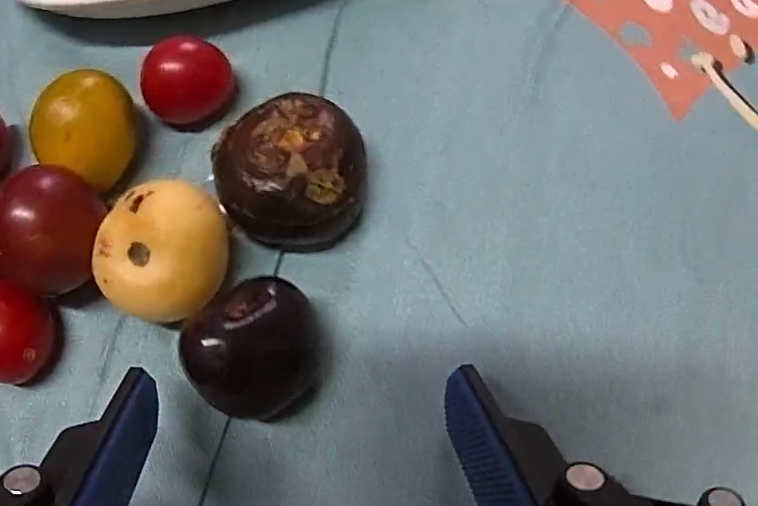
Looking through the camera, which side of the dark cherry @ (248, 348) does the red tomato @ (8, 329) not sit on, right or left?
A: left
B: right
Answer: B
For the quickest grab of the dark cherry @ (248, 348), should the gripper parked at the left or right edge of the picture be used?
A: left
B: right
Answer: A
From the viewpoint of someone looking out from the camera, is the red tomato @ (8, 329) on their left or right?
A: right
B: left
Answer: B
